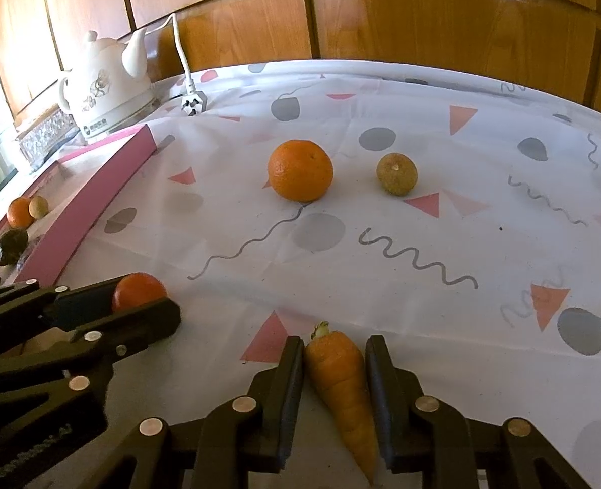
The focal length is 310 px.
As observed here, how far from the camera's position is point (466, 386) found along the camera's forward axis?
9.8 centimetres

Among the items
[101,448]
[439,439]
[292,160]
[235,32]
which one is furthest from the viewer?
[235,32]

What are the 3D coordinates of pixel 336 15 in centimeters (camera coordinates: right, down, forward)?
(3.8, -30.7, 33.0)

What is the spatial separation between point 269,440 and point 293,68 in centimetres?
42.2

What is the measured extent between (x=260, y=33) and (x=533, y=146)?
394 millimetres

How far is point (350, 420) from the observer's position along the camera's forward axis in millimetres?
92

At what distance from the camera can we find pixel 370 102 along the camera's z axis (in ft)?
0.812

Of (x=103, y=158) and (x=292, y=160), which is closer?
(x=292, y=160)

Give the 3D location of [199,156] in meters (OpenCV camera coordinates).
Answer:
(-0.090, -0.078, 0.258)

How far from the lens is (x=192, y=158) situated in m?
0.257

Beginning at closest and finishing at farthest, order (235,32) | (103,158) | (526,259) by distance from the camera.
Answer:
(526,259) < (103,158) < (235,32)

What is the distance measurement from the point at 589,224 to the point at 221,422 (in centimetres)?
23.6

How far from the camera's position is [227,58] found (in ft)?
1.419

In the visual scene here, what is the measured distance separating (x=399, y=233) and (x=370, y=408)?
0.321 ft

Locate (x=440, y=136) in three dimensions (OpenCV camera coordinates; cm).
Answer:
(11.3, -9.2, 22.8)

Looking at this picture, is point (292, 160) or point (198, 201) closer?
point (292, 160)

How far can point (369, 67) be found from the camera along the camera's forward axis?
34.4 cm

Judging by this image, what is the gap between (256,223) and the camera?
184 mm

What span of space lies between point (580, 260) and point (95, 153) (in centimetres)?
46.3

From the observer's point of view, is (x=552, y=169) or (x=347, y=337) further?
(x=552, y=169)

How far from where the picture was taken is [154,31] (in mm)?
429

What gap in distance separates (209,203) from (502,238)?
186mm

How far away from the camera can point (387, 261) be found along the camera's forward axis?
0.150 m
